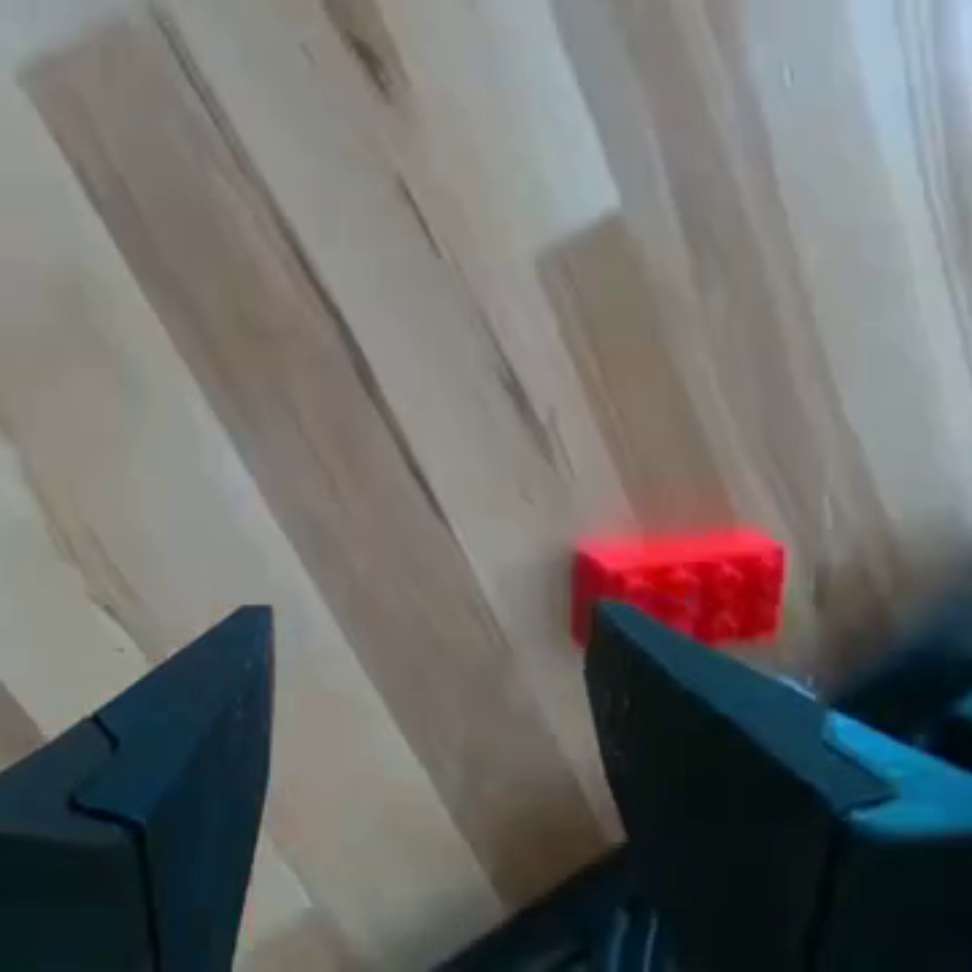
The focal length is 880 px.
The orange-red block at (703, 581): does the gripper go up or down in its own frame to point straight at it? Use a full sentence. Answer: For pointing at the orange-red block at (703, 581), the required vertical shift in the tool frame is down.
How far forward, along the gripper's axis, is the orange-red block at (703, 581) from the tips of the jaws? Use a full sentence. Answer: The approach-axis offset between the TCP and the orange-red block at (703, 581) is 6.0 inches.
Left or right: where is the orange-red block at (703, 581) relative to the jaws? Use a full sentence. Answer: To bring the tool in line with the orange-red block at (703, 581), nudge it right.
